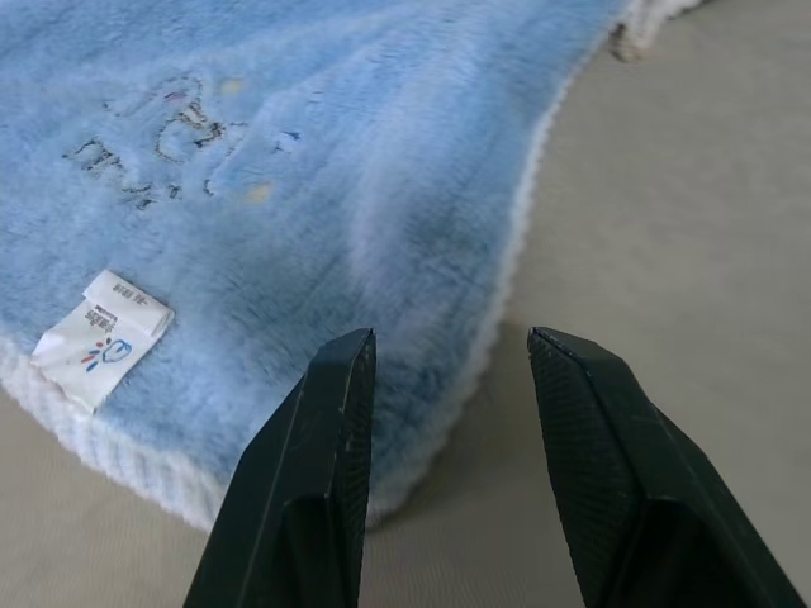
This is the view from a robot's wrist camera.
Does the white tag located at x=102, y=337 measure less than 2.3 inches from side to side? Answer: yes
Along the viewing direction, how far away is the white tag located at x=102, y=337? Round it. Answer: ~11 centimeters
